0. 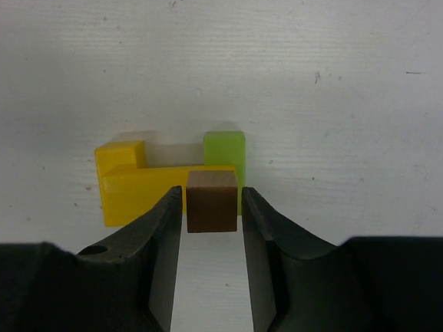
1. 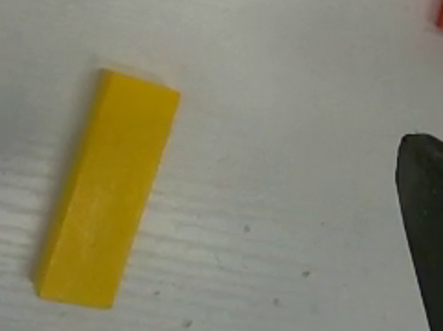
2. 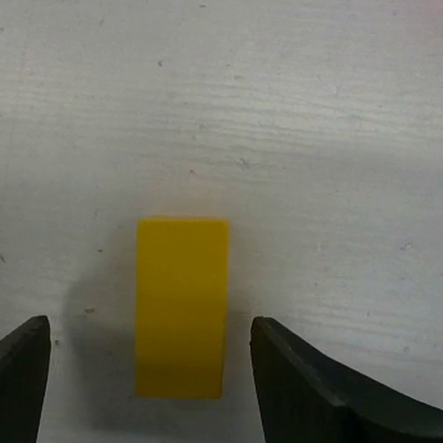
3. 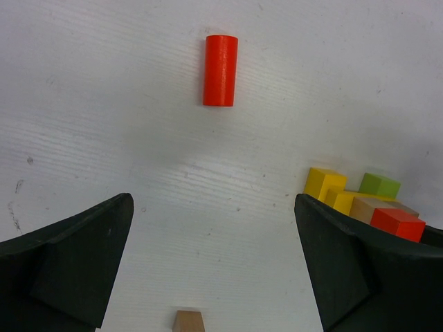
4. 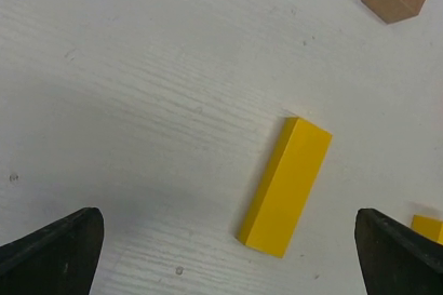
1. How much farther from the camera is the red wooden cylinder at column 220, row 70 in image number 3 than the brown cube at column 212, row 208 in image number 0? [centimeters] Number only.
5.5
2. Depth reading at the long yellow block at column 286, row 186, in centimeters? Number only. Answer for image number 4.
22.9
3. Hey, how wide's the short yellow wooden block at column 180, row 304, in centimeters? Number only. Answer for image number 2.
2.4
